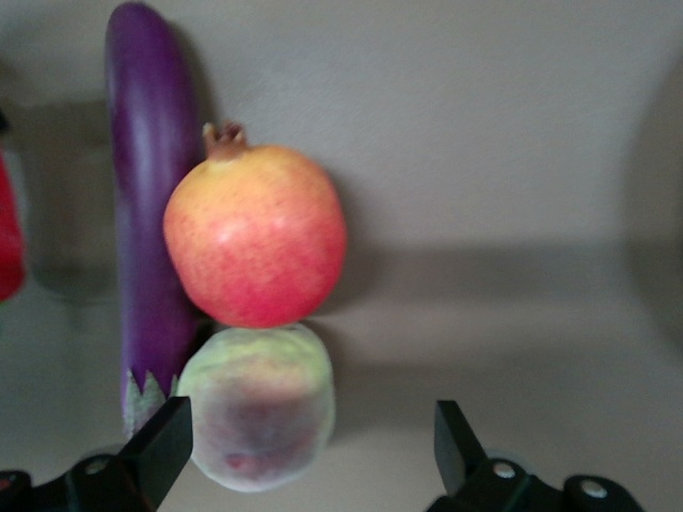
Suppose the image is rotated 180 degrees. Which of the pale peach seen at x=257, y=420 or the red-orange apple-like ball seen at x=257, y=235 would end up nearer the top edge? the pale peach
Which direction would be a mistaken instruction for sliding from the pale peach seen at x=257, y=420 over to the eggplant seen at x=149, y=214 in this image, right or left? right
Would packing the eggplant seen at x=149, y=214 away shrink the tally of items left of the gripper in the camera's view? yes
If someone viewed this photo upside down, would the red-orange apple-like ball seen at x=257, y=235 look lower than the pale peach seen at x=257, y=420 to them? yes
